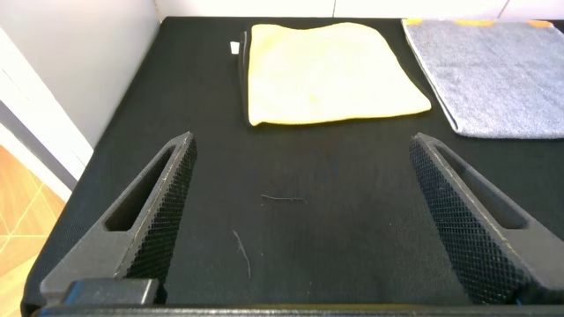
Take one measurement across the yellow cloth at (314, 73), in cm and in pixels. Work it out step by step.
Real size ≈ 28.5 cm
Edge pixels: (248, 75), (403, 71)
Size in pixels = √((403 - 248)² + (75 - 71)²) = 155 px
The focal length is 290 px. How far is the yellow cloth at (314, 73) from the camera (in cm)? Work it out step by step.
Depth = focal length · real size / size in pixels = 290 · 28.5 / 155 = 53.3 cm
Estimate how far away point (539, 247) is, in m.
0.07
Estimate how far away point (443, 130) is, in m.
0.43
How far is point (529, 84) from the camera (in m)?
0.51
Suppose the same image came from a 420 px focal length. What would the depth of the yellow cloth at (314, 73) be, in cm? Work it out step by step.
Depth = focal length · real size / size in pixels = 420 · 28.5 / 155 = 77.2 cm
